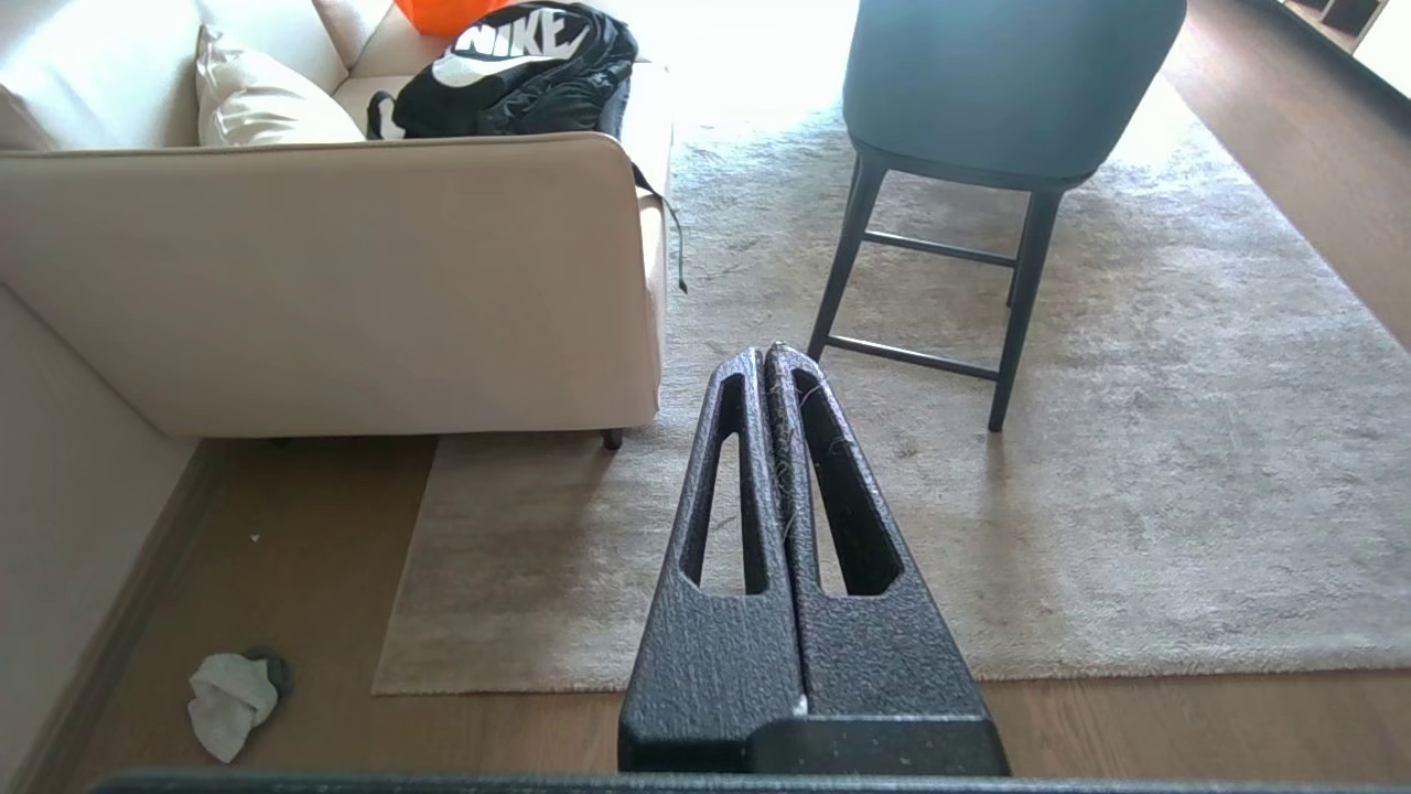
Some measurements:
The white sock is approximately 0.115 meters in width.
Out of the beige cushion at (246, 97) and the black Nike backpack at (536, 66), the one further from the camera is the black Nike backpack.
